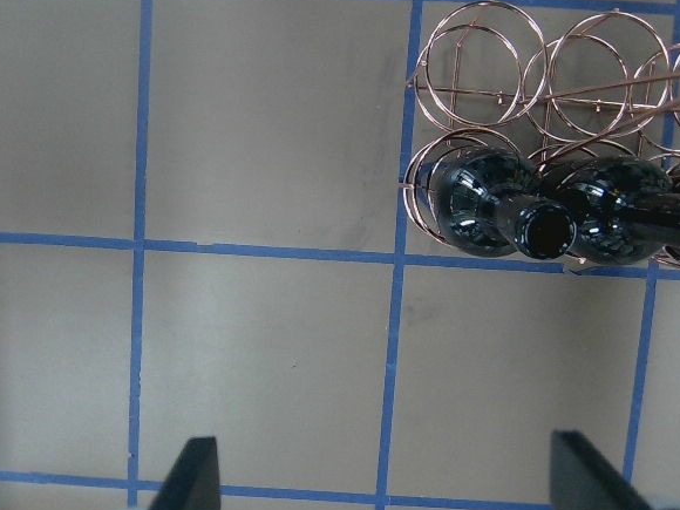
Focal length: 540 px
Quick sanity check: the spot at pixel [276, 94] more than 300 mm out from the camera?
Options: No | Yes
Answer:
Yes
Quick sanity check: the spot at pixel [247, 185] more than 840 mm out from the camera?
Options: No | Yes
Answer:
No
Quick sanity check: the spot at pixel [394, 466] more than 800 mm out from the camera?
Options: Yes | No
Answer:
No
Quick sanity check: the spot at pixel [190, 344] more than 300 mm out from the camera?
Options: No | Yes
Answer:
Yes
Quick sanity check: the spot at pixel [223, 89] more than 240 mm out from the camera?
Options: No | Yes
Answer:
Yes
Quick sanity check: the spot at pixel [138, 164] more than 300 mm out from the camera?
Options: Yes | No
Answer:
Yes
